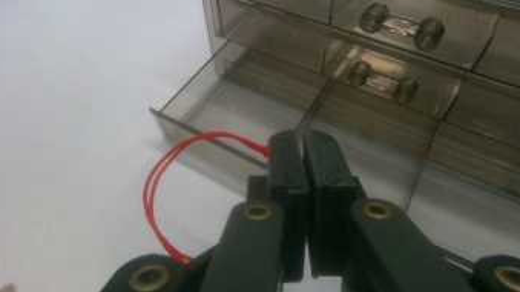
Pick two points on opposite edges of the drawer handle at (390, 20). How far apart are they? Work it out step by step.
Real size ≈ 3.5 cm
Edges: (363, 12), (440, 37)
Size in pixels = √((440 − 363)² + (37 − 12)²) = 81 px
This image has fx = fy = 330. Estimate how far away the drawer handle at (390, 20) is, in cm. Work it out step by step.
Distance = focal length × real size / size in pixels = 330 × 3.5 / 81 = 14.3 cm
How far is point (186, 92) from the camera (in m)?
0.209
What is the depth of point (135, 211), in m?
0.187
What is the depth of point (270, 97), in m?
0.235
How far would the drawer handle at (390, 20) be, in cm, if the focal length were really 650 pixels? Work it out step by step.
Distance = focal length × real size / size in pixels = 650 × 3.5 / 81 = 28.1 cm
